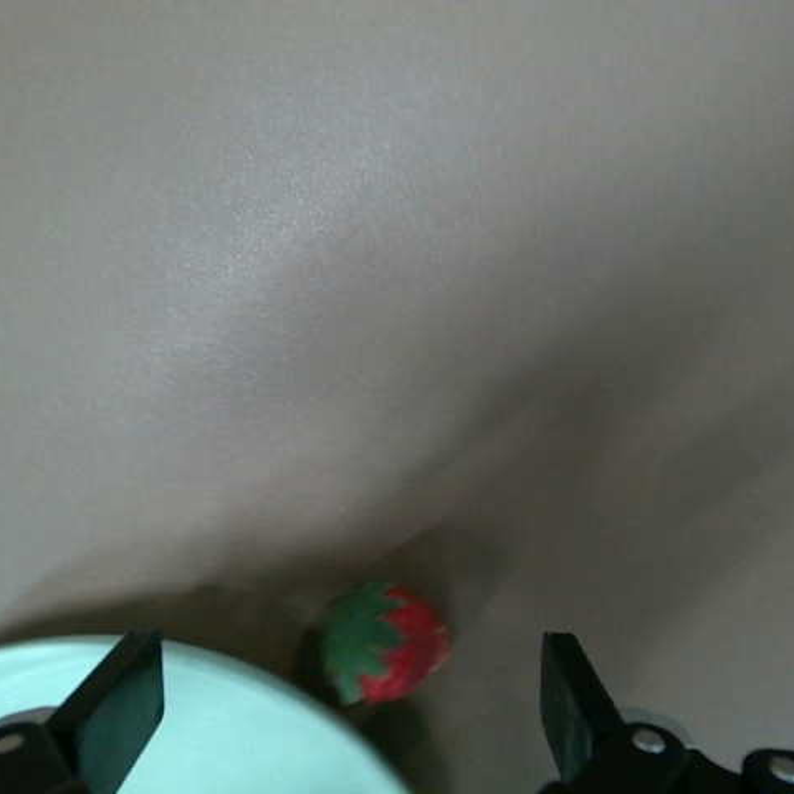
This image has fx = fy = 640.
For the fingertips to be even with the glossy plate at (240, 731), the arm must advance 2.3 cm.
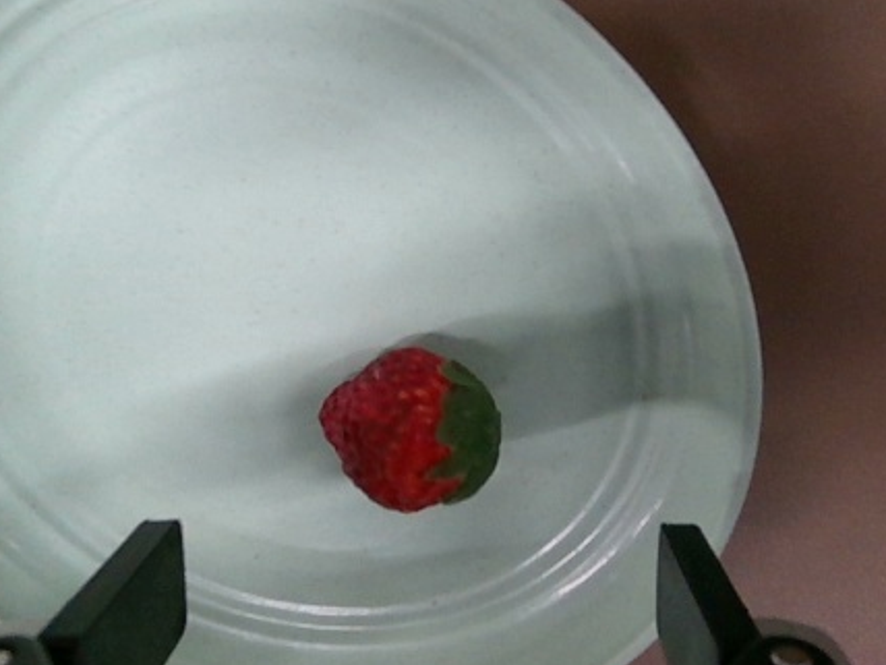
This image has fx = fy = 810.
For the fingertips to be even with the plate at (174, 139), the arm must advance 0.6 cm.
